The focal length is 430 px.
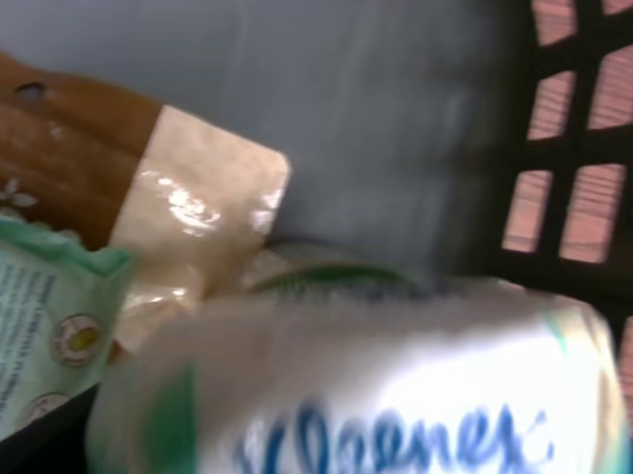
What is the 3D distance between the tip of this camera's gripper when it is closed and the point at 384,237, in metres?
0.072

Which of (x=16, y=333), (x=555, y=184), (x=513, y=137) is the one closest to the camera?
(x=16, y=333)

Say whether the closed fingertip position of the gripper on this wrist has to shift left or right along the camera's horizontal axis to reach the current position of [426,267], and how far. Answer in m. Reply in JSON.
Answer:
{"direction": "right", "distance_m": 0.041}

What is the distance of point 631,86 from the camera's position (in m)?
0.107

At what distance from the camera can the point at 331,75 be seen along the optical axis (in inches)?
5.85

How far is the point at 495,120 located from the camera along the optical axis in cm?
15.2

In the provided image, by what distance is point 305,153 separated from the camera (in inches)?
5.84

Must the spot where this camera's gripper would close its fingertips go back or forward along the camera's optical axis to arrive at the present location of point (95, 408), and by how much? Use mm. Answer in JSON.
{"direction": "back", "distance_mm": 27}

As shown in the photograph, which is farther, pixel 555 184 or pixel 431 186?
pixel 431 186

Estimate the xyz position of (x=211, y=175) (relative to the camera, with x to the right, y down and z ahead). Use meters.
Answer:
(-0.033, -0.019, 0.135)

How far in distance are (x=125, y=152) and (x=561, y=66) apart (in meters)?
0.134

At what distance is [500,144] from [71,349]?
146 millimetres

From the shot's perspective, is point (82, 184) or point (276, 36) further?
point (276, 36)

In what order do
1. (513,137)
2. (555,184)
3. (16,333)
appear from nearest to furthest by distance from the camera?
(16,333)
(555,184)
(513,137)

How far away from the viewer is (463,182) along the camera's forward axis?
0.157 m

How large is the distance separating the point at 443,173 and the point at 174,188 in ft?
0.307

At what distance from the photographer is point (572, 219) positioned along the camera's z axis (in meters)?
0.116

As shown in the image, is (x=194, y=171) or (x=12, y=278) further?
(x=194, y=171)

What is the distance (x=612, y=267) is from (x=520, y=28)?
0.286 ft

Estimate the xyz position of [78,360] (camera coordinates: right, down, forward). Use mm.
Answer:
(-59, 30, 105)

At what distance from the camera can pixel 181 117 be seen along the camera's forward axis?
0.442 feet

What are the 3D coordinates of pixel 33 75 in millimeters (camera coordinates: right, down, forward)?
(-85, -48, 127)

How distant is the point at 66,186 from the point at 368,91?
0.101 m

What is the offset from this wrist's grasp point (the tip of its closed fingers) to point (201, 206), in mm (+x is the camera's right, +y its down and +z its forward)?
(-35, -44, 39)

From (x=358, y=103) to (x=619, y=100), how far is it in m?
0.077

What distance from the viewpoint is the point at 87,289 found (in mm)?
109

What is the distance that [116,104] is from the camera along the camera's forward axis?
0.425ft
